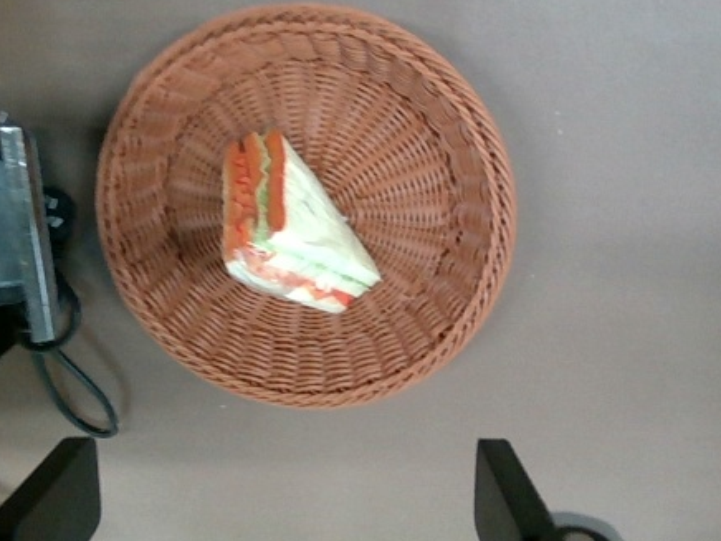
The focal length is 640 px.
> Would someone be mistaken to describe the round reddish-brown wicker basket located at (396,134) as bigger than the sandwich? Answer in JSON.
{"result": "no"}
> Which of the round reddish-brown wicker basket located at (396,134) or the sandwich would be the wrong answer to 'which is bigger in real life?'
Answer in JSON.
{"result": "the sandwich"}
